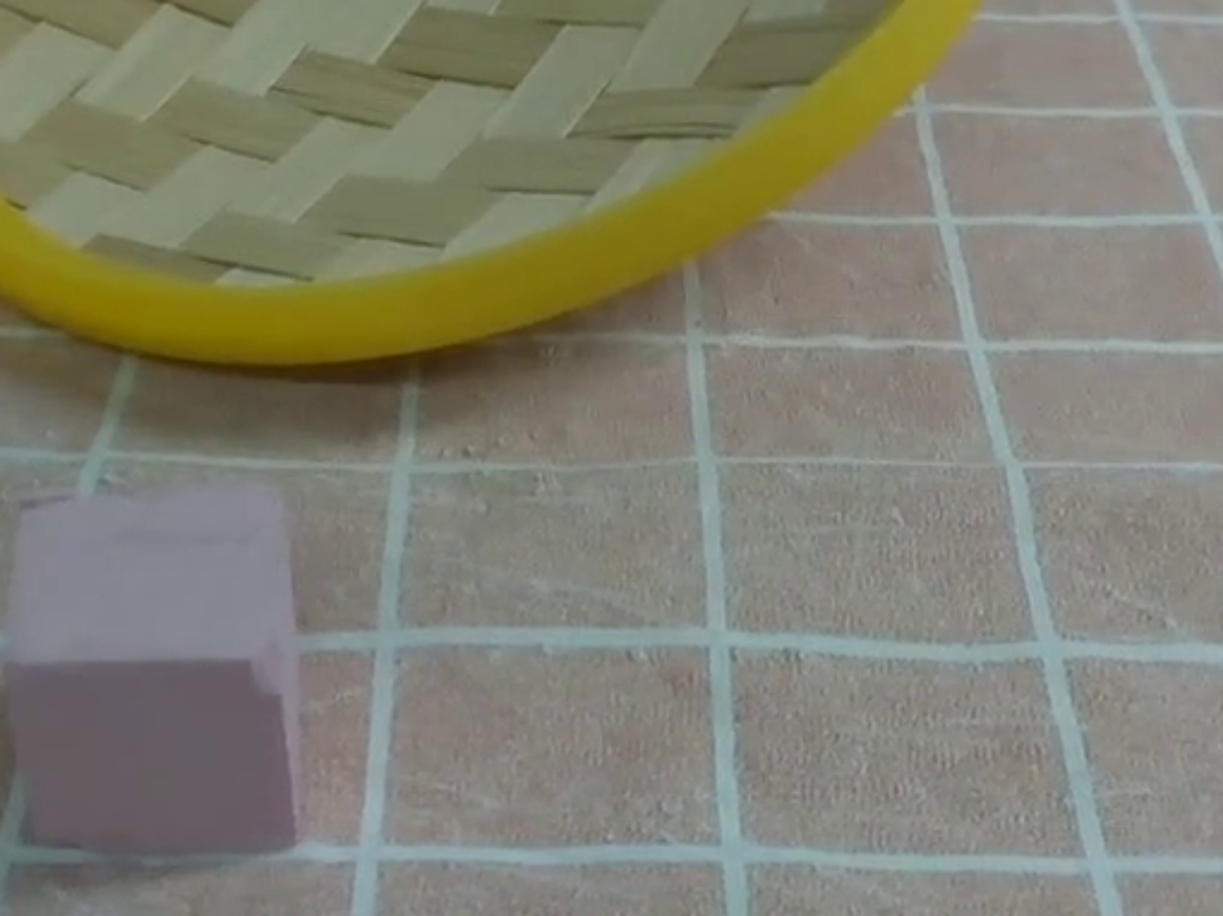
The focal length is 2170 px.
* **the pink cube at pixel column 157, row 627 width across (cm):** 3.5
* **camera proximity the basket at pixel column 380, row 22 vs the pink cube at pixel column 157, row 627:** pink cube
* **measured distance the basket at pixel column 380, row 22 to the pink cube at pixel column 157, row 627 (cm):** 19.7
